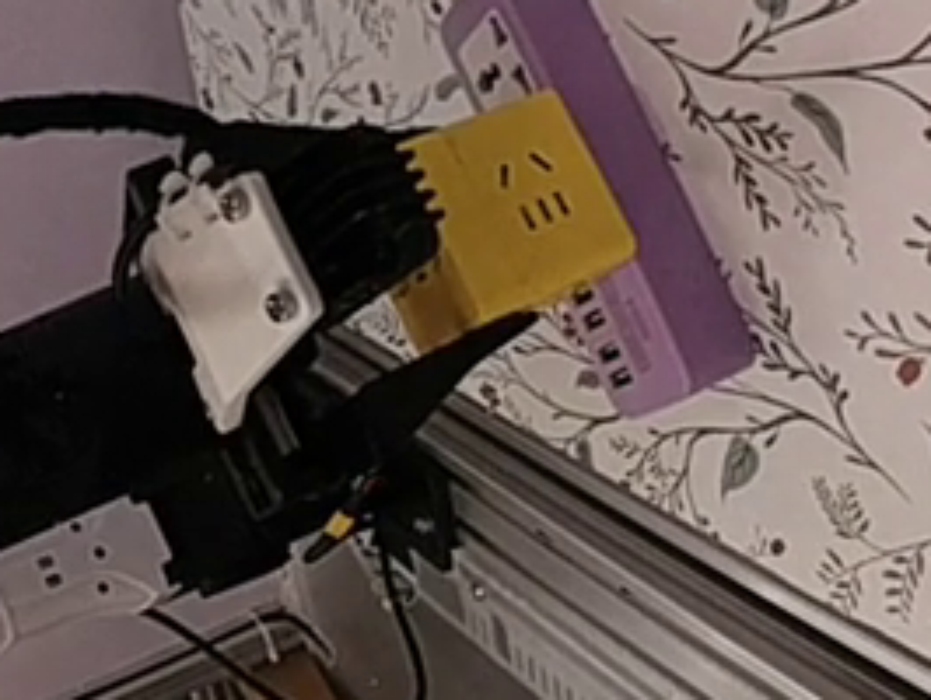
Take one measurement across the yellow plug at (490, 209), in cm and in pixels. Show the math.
Real span ~ 6.0 cm
Edge pixels: (458, 124), (529, 310)
Span in pixels = sqrt((529 - 458)**2 + (310 - 124)**2) = 199 px
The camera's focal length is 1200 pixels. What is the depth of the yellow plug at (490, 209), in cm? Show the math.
Depth = focal length * real span / span in pixels = 1200 * 6.0 / 199 = 36.2 cm
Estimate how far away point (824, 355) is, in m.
0.358
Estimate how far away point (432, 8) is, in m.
0.488
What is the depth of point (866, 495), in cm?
36.0
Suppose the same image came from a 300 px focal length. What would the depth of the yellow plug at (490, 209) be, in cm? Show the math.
Depth = focal length * real span / span in pixels = 300 * 6.0 / 199 = 9.0 cm
